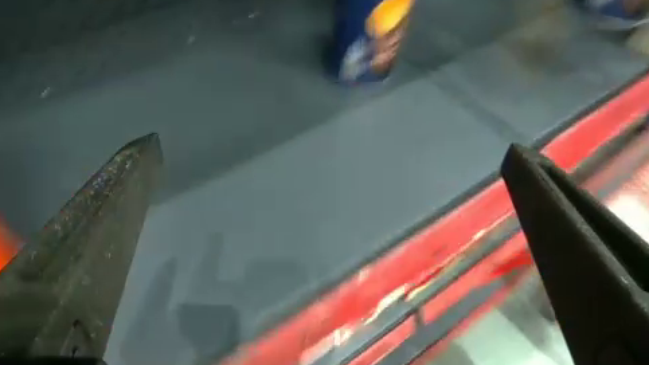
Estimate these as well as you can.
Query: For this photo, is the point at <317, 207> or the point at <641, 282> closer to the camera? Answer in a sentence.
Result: Between the point at <317, 207> and the point at <641, 282>, the one more in the foreground is the point at <641, 282>.
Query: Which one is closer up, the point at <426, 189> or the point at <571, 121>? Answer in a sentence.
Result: Of the point at <426, 189> and the point at <571, 121>, the shallower in depth is the point at <426, 189>.
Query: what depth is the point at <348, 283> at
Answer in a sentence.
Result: The distance from the camera to the point at <348, 283> comes out to 310 millimeters.
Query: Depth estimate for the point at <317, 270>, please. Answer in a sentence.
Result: Measured from the camera, the point at <317, 270> is 312 millimeters away.
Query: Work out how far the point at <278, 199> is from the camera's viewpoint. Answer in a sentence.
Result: From where the picture was taken, the point at <278, 199> is about 344 millimeters away.
